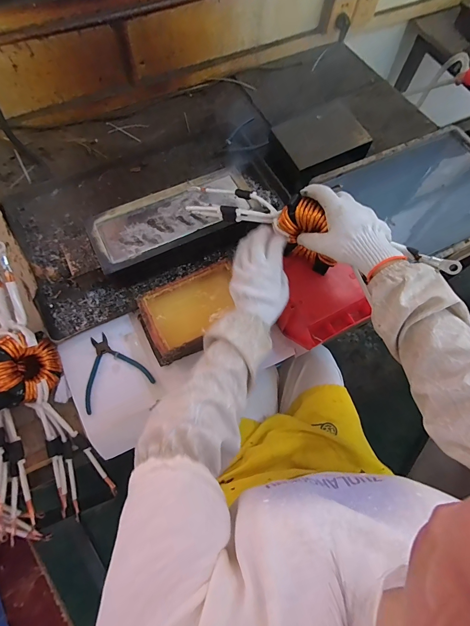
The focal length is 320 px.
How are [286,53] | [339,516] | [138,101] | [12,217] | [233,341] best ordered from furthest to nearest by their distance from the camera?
[286,53]
[138,101]
[12,217]
[233,341]
[339,516]

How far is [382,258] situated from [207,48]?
2.933 feet

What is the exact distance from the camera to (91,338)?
62.7 cm

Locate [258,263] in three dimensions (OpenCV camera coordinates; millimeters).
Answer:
(35, -73, 470)

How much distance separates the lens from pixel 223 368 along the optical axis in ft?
1.336

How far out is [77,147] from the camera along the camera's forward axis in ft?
2.750

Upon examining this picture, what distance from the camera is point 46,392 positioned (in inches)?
22.07

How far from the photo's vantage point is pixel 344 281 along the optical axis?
572mm

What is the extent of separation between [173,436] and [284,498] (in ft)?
0.440

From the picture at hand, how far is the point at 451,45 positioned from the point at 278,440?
1.416m

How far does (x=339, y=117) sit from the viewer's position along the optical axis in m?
0.781

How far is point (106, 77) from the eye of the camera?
2.770 feet

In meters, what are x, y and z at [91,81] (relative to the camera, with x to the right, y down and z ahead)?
(-0.380, -0.611, 0.841)

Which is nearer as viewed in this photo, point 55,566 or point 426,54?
point 55,566

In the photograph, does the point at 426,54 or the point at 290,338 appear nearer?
the point at 290,338

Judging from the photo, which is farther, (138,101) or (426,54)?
(426,54)

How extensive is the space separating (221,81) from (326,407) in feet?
3.128

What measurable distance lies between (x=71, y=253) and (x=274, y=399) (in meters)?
0.501

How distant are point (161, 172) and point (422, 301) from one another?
669 mm

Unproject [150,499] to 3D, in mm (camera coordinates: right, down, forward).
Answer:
(-72, 160, 272)

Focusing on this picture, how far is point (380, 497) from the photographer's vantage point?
0.279 meters

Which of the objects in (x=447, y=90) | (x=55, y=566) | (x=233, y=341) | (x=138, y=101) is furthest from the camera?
(x=447, y=90)

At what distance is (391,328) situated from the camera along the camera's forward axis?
1.286 ft
